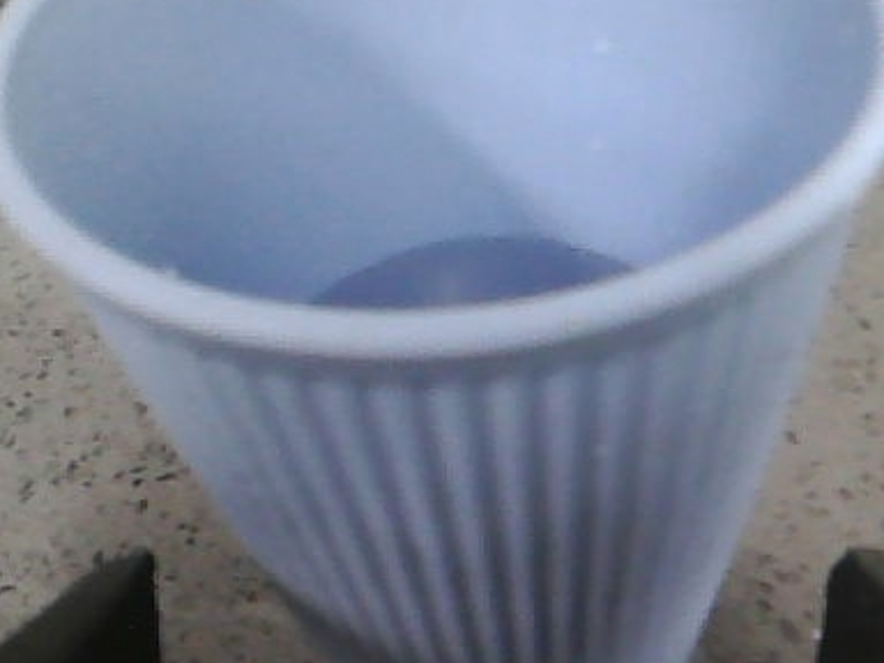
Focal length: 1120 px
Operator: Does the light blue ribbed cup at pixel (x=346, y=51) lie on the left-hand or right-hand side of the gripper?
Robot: left
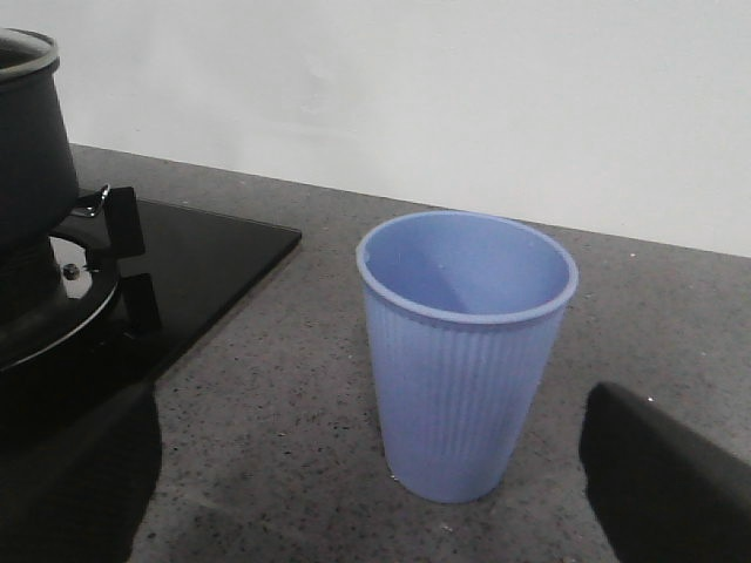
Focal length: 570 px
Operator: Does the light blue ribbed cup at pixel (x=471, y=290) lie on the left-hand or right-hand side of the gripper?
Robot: right
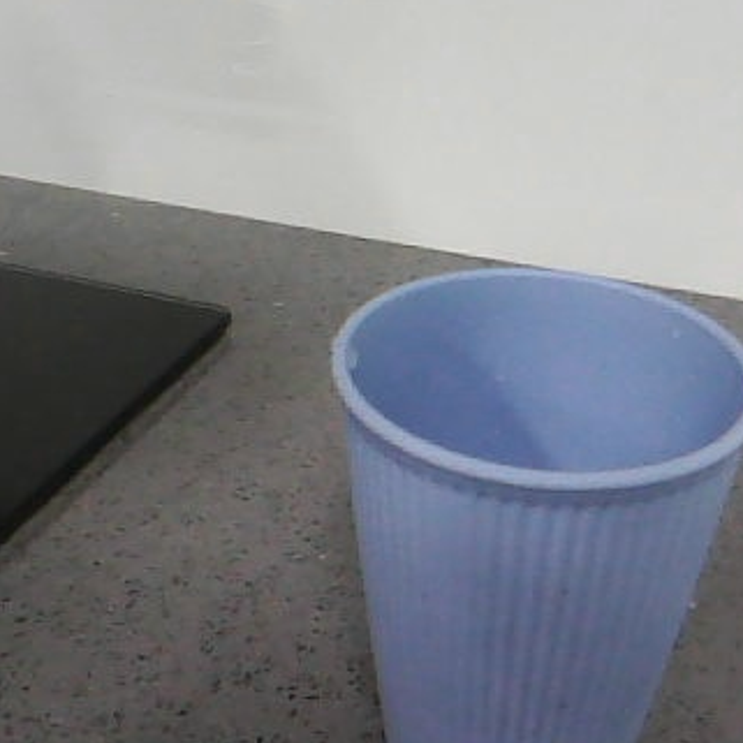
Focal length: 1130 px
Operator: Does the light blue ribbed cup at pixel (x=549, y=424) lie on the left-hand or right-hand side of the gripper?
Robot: right
